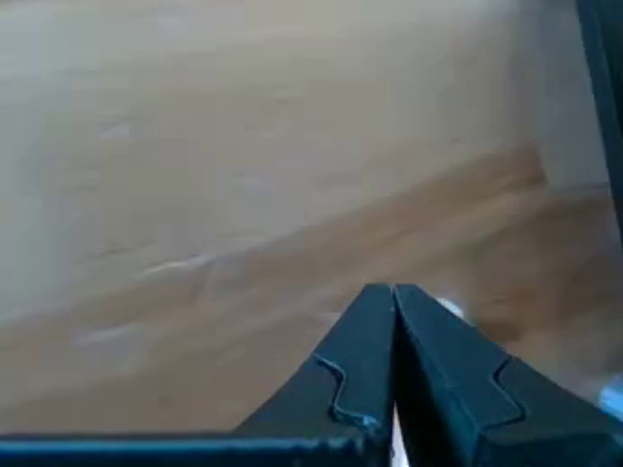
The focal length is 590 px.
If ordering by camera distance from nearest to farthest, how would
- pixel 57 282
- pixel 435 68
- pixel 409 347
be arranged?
pixel 409 347 < pixel 57 282 < pixel 435 68

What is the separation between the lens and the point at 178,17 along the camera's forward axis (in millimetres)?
117

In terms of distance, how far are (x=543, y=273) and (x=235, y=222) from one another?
7.9 centimetres

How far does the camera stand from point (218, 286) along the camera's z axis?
0.12m

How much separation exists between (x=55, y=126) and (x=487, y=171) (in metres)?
0.09

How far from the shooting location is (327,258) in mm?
128

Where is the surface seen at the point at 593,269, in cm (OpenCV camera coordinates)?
(7.4, 1.0, 15.1)

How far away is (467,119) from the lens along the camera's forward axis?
0.14 meters

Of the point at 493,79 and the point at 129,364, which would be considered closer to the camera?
the point at 129,364

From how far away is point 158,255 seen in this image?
11.7 cm

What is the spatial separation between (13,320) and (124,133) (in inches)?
1.55

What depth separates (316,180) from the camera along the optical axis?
12.6 cm

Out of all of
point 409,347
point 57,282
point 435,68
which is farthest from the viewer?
point 435,68

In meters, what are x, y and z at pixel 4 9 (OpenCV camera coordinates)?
(-0.055, -0.041, 0.108)

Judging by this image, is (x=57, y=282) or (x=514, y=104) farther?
(x=514, y=104)

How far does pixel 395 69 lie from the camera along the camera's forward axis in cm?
13.1

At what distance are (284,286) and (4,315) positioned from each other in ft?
0.17

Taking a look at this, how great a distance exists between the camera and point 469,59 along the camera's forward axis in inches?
5.38

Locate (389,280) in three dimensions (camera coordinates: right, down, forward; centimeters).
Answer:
(1.8, 1.1, 13.3)

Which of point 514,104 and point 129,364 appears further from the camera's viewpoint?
point 514,104

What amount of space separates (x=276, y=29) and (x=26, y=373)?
82 millimetres

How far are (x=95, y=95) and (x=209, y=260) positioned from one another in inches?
1.51

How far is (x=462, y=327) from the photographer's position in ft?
0.28
